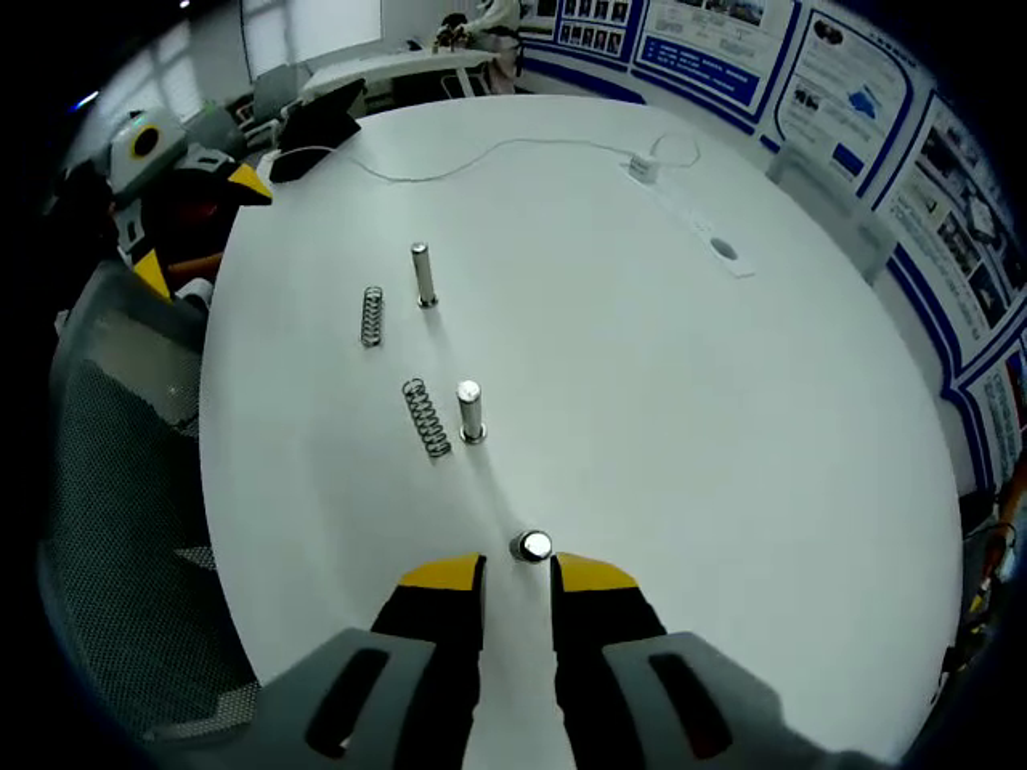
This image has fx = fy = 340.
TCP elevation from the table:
7 centimetres
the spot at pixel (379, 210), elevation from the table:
0 centimetres
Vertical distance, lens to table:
21 centimetres
